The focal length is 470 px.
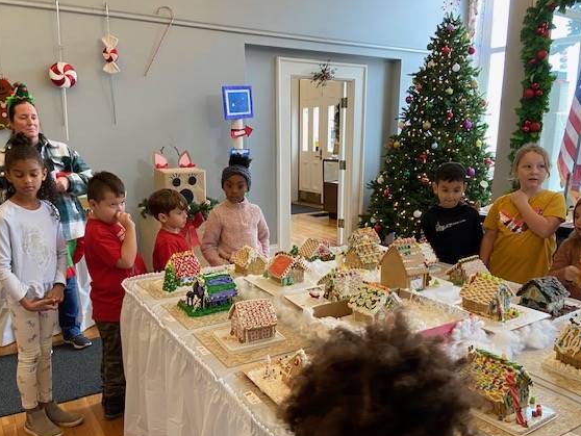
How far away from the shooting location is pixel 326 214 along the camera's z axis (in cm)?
841

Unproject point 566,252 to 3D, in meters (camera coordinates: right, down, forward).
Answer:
(1.28, 0.16, 2.16)

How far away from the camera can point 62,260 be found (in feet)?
7.10

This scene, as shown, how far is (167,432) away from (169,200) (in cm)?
102

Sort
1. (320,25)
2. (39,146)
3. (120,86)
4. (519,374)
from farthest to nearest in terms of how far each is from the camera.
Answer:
(320,25) → (120,86) → (39,146) → (519,374)

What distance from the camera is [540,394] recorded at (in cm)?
117

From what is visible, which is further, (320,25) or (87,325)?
(320,25)

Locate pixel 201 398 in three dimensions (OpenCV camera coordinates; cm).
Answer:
(-27, 54, 139)

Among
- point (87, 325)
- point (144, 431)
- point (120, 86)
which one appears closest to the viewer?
point (144, 431)

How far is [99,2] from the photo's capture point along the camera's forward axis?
414cm

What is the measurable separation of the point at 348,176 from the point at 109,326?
435 centimetres

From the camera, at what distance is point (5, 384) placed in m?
2.73

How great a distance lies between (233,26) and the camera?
479 centimetres

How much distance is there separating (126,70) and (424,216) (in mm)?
3161

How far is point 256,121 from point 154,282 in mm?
3457

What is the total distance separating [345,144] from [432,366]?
5.49m

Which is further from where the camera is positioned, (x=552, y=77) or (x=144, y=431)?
(x=552, y=77)

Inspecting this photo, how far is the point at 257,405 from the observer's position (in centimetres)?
114

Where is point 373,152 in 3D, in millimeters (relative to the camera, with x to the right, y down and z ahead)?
(1099, -868, 6236)

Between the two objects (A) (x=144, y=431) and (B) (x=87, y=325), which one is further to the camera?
(B) (x=87, y=325)

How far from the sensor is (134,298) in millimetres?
1924

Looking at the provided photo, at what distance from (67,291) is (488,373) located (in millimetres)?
2803

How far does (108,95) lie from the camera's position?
14.1ft
